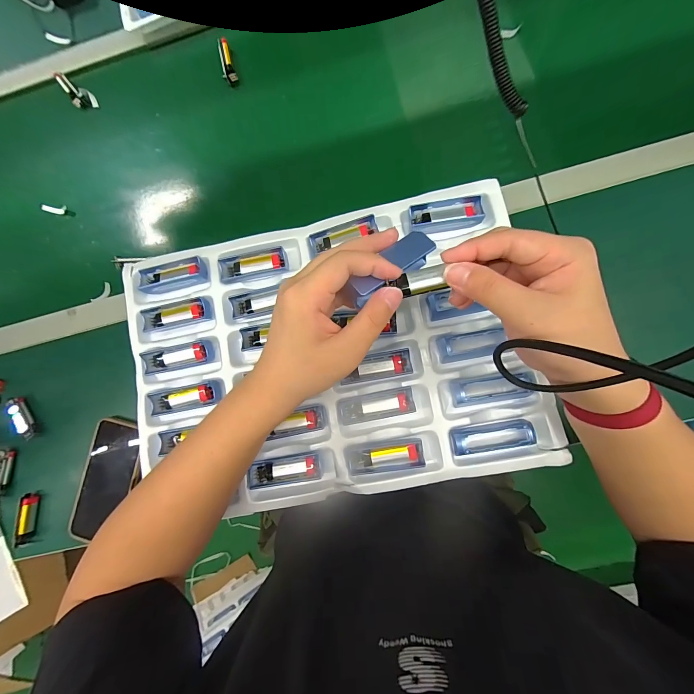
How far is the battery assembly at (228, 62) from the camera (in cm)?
50.1
